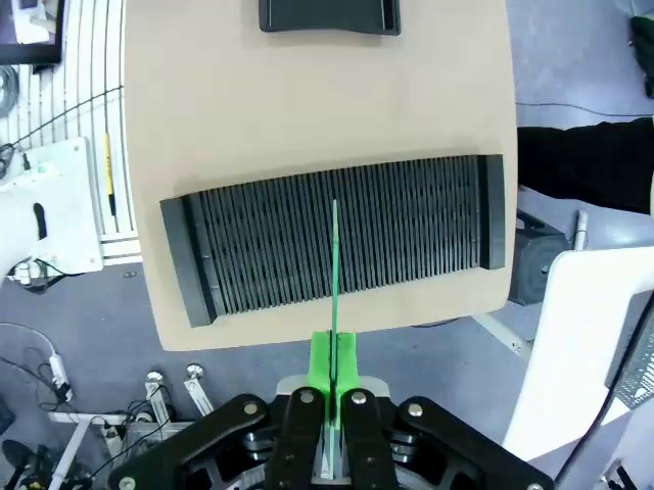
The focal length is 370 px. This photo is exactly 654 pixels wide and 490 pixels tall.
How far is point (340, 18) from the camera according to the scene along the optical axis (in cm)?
43.9

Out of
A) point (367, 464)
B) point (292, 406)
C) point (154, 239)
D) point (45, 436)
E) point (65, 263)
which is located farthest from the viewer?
point (45, 436)

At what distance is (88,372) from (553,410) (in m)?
1.838

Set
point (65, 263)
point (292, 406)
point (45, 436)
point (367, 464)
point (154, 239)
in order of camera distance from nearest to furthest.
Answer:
point (367, 464) < point (292, 406) < point (154, 239) < point (65, 263) < point (45, 436)

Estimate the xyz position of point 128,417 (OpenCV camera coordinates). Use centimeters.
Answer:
(-97.1, 79.5, 147.9)

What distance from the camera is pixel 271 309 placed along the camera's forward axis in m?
0.539

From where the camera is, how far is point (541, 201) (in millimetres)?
1629

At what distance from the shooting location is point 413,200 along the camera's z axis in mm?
510

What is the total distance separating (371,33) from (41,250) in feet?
2.254

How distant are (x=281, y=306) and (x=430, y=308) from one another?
0.246 meters

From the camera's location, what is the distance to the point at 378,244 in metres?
0.519

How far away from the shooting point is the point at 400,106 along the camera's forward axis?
0.493 meters

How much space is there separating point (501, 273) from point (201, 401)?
1346mm

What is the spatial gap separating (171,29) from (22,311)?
160.7 cm

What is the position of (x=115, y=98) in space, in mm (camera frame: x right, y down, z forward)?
(-372, -275, 528)

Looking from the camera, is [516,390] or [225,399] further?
[516,390]

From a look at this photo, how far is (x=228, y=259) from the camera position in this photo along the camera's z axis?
0.485 metres

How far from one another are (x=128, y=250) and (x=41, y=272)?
0.200 meters

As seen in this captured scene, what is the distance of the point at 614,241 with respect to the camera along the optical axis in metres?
1.799

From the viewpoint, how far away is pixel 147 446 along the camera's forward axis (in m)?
1.355

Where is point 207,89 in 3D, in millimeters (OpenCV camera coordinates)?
(-160, -223, 440)

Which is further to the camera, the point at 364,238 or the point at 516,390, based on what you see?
the point at 516,390

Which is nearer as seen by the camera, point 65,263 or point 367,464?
point 367,464
